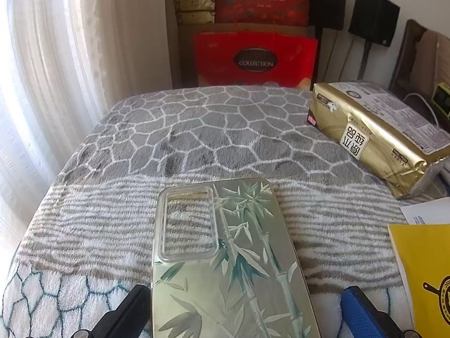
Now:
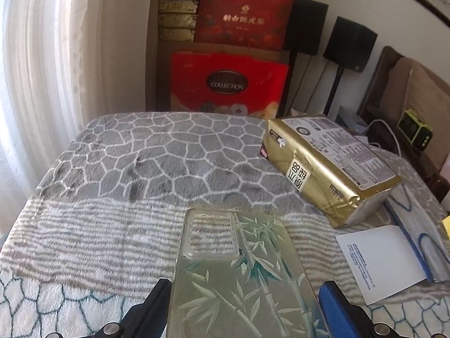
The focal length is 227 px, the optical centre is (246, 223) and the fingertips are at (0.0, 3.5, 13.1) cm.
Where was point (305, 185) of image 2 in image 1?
[363, 151]
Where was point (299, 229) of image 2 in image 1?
[362, 202]
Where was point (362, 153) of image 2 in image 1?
[415, 119]
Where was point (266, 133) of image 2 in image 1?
[313, 99]
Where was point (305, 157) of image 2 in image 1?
[361, 120]
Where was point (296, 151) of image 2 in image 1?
[350, 114]
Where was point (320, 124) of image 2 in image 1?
[368, 89]
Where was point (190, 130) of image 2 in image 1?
[227, 102]
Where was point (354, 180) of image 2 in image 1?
[417, 144]
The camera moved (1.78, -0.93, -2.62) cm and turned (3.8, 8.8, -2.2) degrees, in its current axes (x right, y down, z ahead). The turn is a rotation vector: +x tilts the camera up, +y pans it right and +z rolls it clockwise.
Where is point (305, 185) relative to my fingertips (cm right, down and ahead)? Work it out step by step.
In image 1: (363, 151)
Lens distortion: too large to triangulate
Depth ~ 20.9 cm
Right of the camera ~ 5.6 cm
Down from the camera ~ -3.7 cm
Offset = (right, down, depth) - fingertips = (5.6, -3.7, 20.9) - (0.0, 3.5, 13.1) = (5.6, -7.2, 7.8) cm
Would the fingertips close on that exact spot? no
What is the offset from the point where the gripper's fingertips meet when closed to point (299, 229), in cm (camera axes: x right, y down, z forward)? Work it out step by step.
In image 1: (362, 202)
Lens distortion: too large to triangulate
Depth ~ 19.4 cm
Right of the camera ~ 4.7 cm
Down from the camera ~ 0.5 cm
Offset = (right, down, depth) - fingertips = (4.7, 0.5, 19.4) - (0.0, 3.5, 13.1) = (4.7, -3.0, 6.3) cm
Would the fingertips close on that exact spot? no
